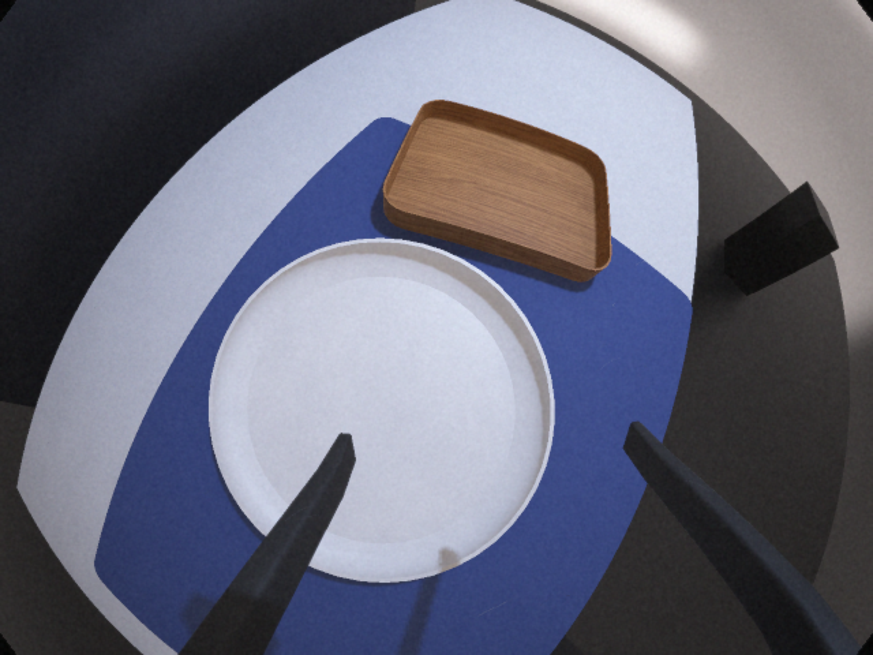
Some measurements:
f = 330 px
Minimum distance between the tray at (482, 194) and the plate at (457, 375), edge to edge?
2.2 cm
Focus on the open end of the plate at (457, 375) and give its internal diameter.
22.7 cm
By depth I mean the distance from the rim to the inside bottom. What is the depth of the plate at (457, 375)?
1.8 cm
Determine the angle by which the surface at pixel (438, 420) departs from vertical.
90 deg
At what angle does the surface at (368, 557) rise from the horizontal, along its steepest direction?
28 deg
